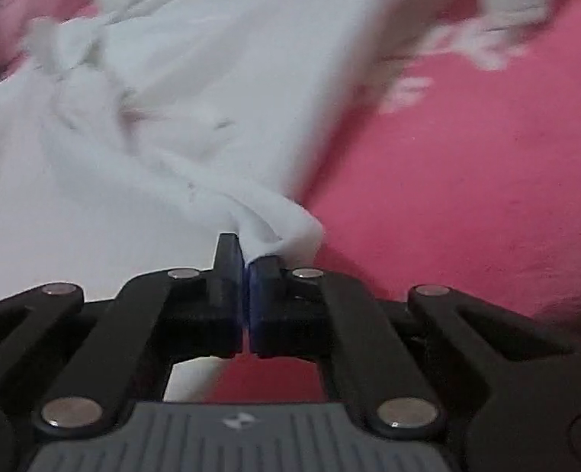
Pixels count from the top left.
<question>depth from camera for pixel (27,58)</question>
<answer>roughly 63.8 cm</answer>
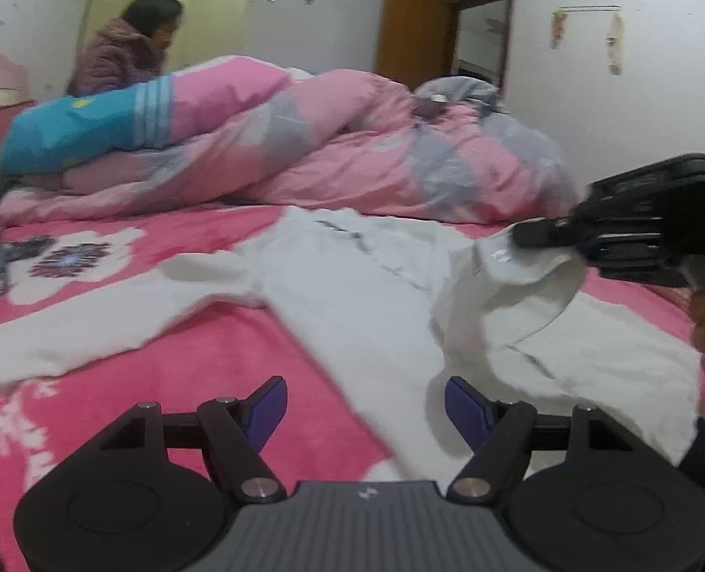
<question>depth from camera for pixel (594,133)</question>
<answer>roughly 139.8 cm</answer>
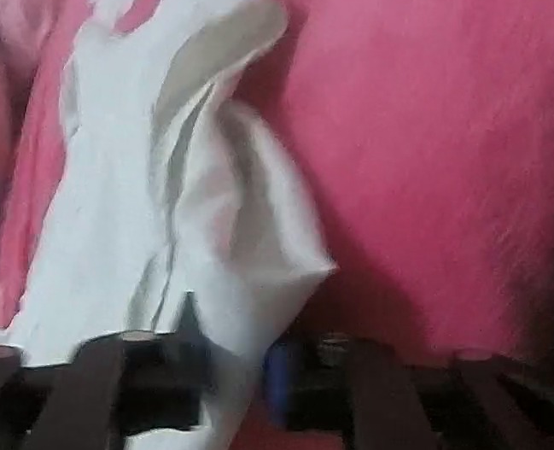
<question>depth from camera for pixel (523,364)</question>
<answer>roughly 9.2 cm</answer>
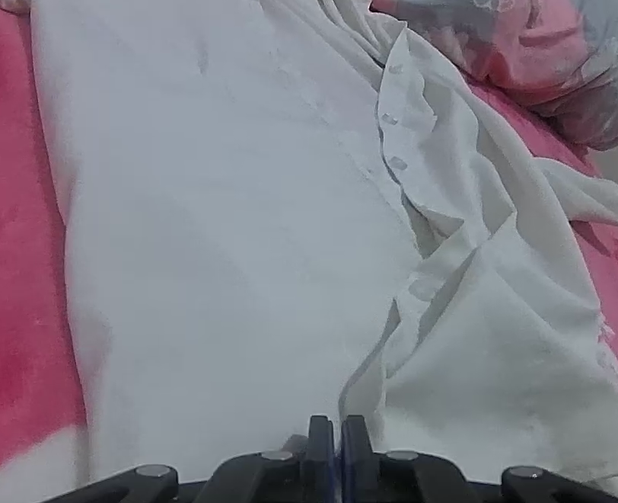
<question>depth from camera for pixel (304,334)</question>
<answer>roughly 19.5 cm</answer>
